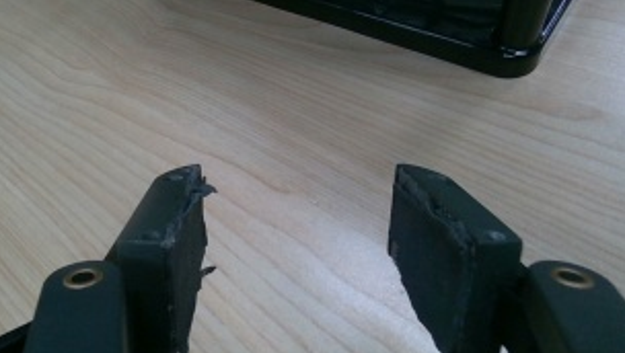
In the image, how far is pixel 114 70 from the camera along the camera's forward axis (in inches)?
9.83

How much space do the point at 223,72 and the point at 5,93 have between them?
143 millimetres

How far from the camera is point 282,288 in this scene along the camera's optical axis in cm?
17.1

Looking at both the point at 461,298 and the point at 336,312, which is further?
the point at 336,312

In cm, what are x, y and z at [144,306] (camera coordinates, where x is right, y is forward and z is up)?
(-2.7, 6.9, -2.1)

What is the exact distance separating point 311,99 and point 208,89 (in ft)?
0.185

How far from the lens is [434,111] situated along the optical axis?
0.666 ft

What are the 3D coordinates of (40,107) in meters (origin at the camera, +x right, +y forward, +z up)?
(-0.159, 0.244, 0.040)

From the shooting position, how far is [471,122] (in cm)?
19.8

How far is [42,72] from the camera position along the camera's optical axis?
260 mm

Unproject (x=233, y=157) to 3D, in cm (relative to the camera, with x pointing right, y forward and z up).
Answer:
(-3.7, 20.6, 0.9)

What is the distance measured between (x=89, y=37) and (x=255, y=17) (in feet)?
0.361

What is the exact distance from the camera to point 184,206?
0.080 metres

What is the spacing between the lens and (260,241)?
0.183 meters

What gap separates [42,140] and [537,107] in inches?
9.58

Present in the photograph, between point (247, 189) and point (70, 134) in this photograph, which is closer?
point (247, 189)

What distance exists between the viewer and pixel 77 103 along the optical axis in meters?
0.241

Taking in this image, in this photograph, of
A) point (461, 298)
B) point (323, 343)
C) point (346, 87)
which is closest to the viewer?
point (461, 298)

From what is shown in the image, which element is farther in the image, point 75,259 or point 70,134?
point 70,134

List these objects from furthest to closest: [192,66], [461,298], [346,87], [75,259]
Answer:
[192,66] → [346,87] → [75,259] → [461,298]

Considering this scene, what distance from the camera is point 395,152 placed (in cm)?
19.5

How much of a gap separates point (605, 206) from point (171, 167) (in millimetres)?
176

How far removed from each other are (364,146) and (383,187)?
22 millimetres
